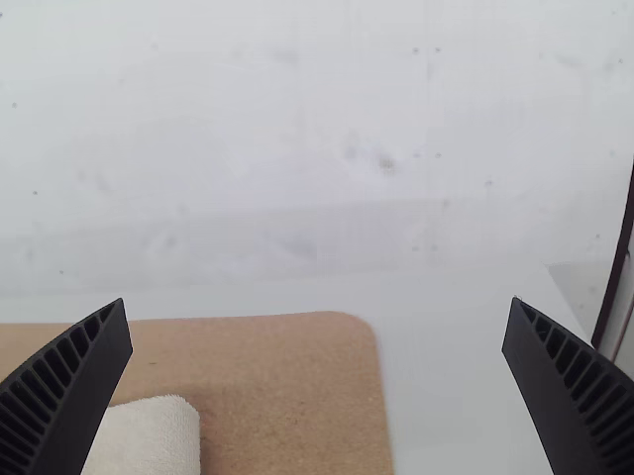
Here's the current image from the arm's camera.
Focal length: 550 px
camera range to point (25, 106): 617 mm
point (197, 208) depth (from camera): 731 mm
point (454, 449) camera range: 332 mm
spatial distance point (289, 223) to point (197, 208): 129 mm
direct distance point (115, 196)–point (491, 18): 555 mm
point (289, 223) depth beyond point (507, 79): 115 mm
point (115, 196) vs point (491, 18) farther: Point (115, 196)
